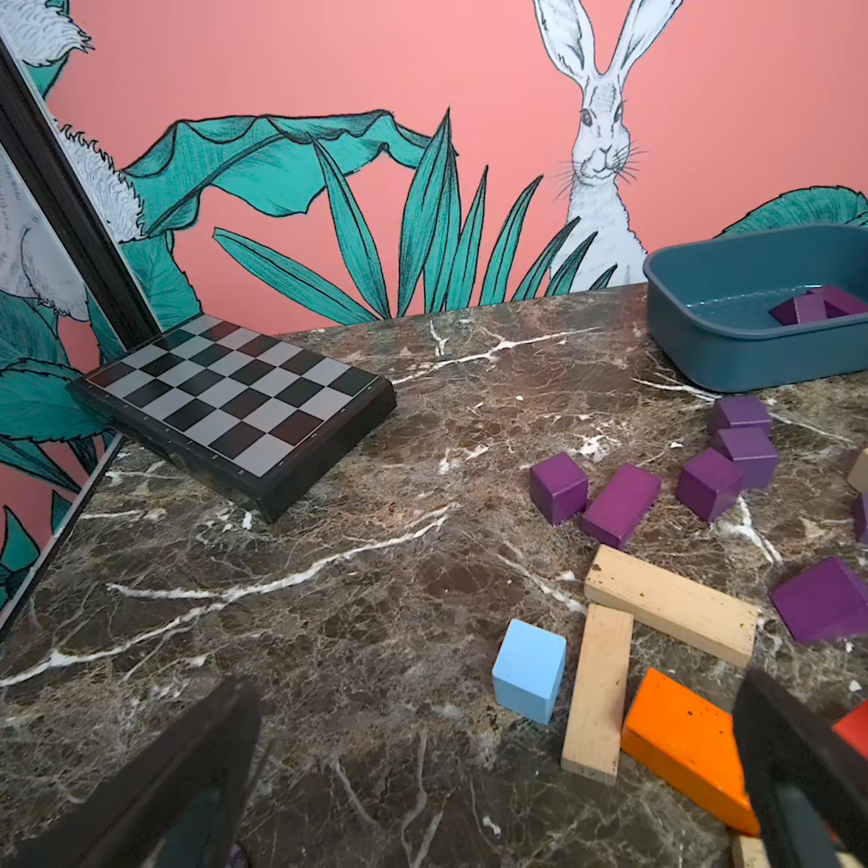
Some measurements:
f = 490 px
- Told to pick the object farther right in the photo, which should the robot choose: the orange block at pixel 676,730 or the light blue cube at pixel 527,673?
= the orange block
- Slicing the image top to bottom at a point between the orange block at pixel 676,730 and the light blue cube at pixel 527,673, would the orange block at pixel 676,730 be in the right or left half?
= right
